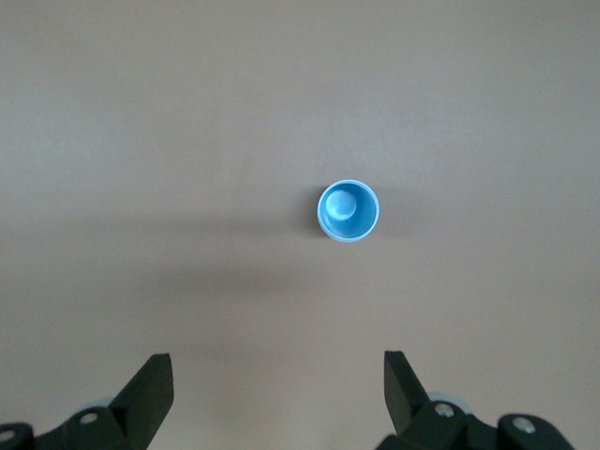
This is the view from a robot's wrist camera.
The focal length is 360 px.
[request] Has pixel (524, 306) got more than 1.4 m of space between it and the camera? True or false?
[reply] False
[request] Distance of pixel (92, 275) from the lens?
[reply] 0.592 m
[request] From this vantage point, how far off is pixel (440, 277)?
[reply] 0.579 m
